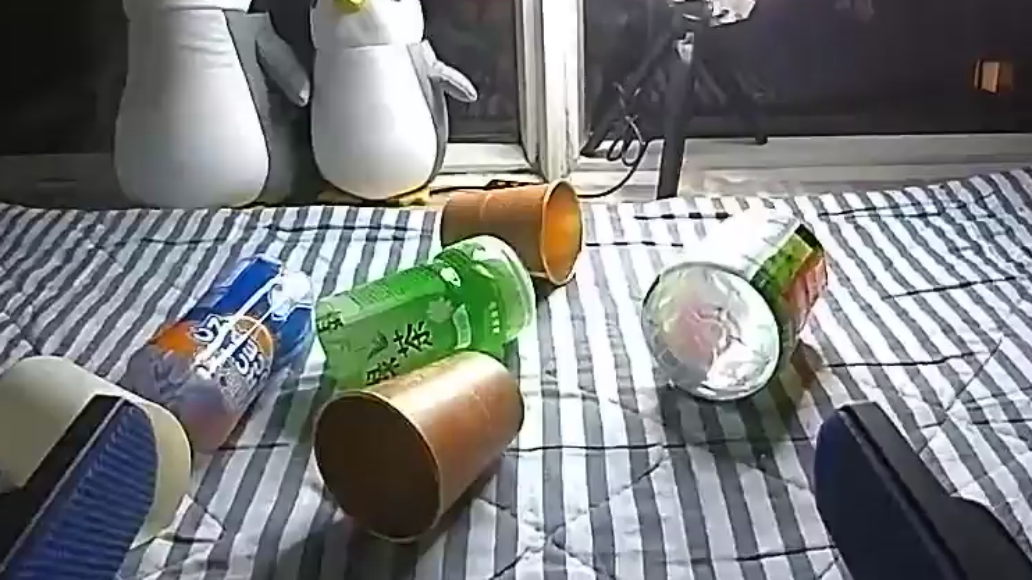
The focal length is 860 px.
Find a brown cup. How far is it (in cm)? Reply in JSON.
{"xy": [404, 447], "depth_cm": 36.5}
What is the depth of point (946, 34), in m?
0.803
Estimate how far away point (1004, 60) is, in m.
0.806
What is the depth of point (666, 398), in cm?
45.8
